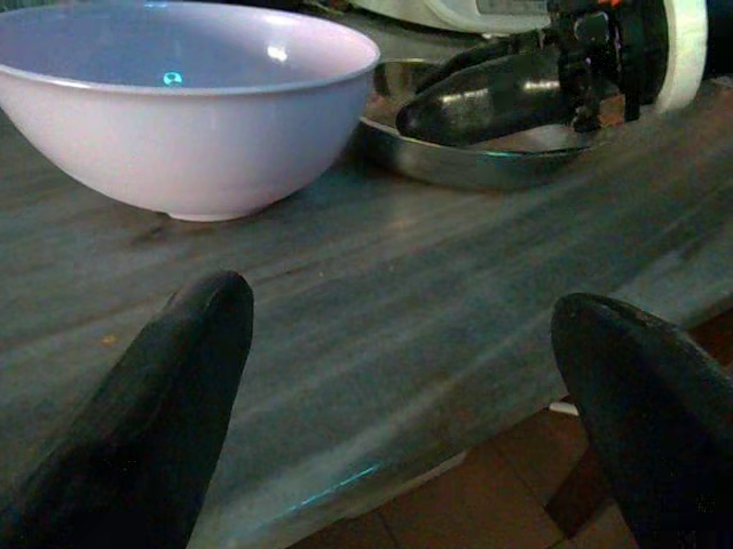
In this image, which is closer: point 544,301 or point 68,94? point 68,94
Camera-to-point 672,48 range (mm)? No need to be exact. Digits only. 187
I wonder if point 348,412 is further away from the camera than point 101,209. no
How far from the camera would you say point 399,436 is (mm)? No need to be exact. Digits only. 140
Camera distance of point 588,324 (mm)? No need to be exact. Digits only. 90
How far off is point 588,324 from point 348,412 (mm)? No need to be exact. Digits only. 80
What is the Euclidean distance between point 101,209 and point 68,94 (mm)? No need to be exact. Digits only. 78
